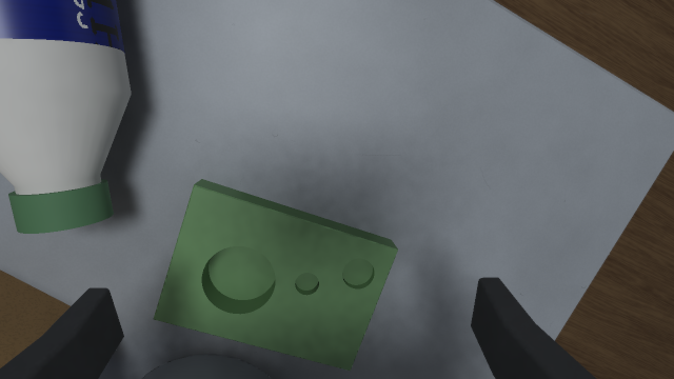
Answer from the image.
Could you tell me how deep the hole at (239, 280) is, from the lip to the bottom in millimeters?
13 mm.
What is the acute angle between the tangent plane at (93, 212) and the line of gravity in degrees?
28°.
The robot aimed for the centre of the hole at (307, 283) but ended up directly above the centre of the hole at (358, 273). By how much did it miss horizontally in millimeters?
23 mm.
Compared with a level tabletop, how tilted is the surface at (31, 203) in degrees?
6°.
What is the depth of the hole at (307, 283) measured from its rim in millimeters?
5 mm.
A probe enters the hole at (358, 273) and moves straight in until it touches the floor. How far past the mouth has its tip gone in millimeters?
4 mm.
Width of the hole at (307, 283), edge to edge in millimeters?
11 mm.
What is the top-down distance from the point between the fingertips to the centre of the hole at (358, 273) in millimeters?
31 mm.
